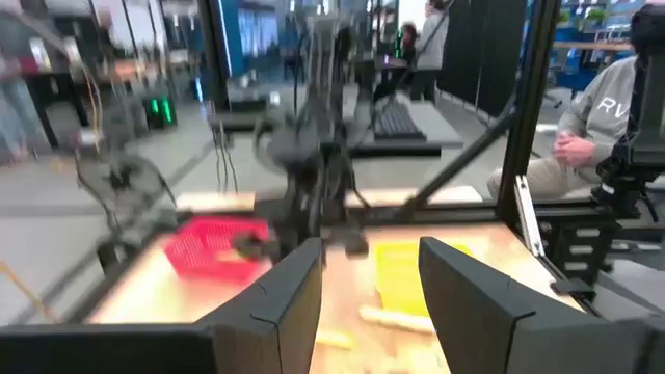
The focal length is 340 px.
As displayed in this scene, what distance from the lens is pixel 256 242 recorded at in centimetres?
46.2

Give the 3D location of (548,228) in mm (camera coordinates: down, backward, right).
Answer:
(80, -703, 449)

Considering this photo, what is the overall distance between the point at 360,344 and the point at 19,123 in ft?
14.723

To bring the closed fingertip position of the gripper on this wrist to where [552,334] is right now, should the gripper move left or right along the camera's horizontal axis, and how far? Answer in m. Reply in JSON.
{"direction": "right", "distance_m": 0.022}

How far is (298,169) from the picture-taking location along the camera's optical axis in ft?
1.388

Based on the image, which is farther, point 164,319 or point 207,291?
point 207,291

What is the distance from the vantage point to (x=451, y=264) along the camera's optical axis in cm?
8.2

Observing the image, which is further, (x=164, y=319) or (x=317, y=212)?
(x=164, y=319)

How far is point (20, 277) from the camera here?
186.6 cm

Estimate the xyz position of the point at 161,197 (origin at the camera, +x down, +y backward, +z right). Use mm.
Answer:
(59, -2590, -1343)

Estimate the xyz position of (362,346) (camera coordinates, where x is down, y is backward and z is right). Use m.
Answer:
(0.204, -0.437, 0.035)

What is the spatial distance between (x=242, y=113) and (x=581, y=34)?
4.361m

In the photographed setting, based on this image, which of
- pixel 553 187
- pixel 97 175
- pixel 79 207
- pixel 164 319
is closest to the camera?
pixel 164 319

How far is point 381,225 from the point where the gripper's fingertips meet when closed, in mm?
593

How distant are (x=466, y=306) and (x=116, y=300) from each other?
60.0cm

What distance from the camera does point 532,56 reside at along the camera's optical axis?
0.567 metres

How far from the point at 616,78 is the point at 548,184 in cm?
44.9

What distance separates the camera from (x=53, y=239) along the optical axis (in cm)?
220.4

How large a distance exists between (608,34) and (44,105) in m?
6.008

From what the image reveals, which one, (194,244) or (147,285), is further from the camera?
(194,244)

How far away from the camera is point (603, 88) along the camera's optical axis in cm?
128.3

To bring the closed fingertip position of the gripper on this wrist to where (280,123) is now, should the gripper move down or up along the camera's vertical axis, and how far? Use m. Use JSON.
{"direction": "up", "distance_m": 0.108}

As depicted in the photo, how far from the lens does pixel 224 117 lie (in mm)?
1035

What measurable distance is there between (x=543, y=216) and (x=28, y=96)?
15.059 feet

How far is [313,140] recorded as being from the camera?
0.419 m

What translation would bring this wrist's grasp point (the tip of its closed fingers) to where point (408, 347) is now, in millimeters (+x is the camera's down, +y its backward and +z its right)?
(185, -324, 85)

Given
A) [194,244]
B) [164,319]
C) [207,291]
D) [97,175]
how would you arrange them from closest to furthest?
[164,319]
[207,291]
[194,244]
[97,175]
